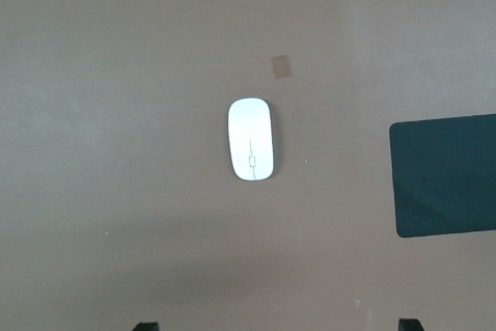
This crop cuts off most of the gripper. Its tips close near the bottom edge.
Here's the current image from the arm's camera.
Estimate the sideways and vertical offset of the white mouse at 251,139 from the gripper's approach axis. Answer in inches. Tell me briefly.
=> Go 2.6 in left and 3.0 in up.
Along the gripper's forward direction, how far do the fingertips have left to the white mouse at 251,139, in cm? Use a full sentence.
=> The fingertips would come level with the white mouse at 251,139 after a forward move of 39.3 cm.
